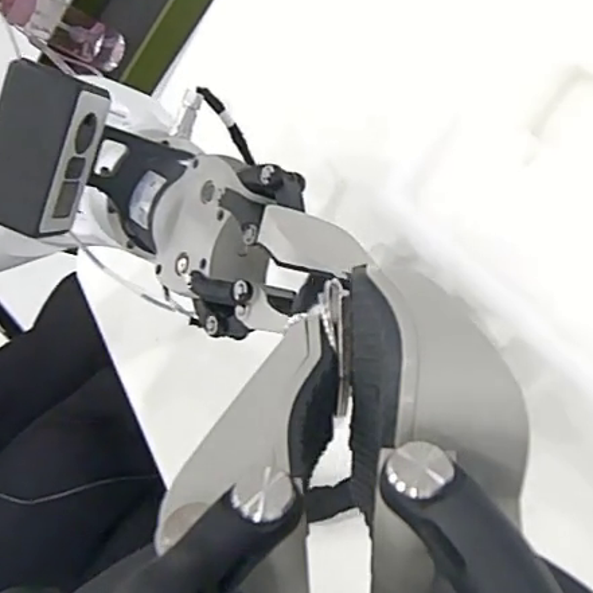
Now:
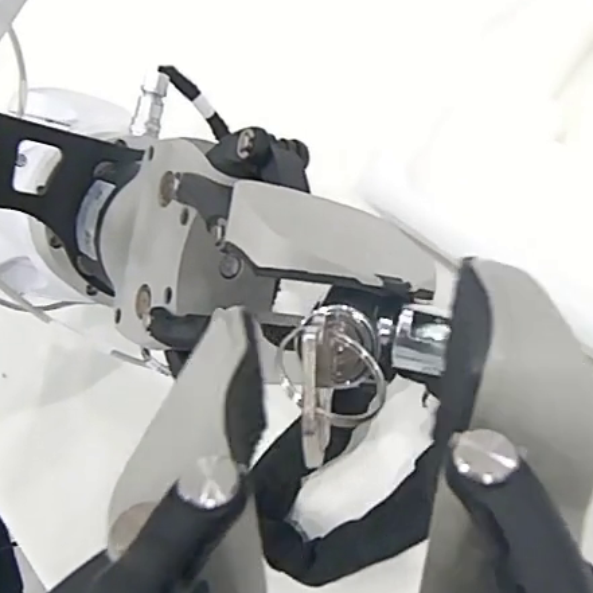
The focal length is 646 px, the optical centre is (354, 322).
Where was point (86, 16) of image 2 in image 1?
[222, 60]
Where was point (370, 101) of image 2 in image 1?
[406, 125]
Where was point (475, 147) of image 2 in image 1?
[463, 166]
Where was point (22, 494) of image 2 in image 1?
[161, 425]
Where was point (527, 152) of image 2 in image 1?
[500, 170]
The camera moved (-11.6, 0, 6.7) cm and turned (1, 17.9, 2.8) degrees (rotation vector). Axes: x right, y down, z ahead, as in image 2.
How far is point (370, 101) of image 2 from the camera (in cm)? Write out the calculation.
Match in image 1: (406, 125)
Lens distortion: small
With the camera's turn undone = (406, 125) rotated by (-1, -17.9, -2.8) degrees = (192, 135)
Shift in x = 192 - 370 = -178 px
Pixels from centre = 192 - 354 = -162 px
Depth = (focal length * move right - pixels from centre * move ahead) / shift = (646 * (-11.6) - (-162) * 6.7) / (-178) = (-7493.6 - (-1085.4)) / (-178) = -6408.2 / (-178) = 36.0 cm
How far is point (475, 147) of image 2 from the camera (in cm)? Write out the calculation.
Match in image 1: (463, 166)
Lens distortion: small
With the camera's turn undone = (463, 166) rotated by (-1, -17.9, -2.8) degrees = (252, 178)
Shift in x = 252 - 475 = -223 px
Pixels from centre = 252 - 354 = -102 px
Depth = (focal length * move right - pixels from centre * move ahead) / shift = (646 * (-11.6) - (-102) * 6.7) / (-223) = (-7493.6 - (-683.4)) / (-223) = -6810.2 / (-223) = 30.5 cm
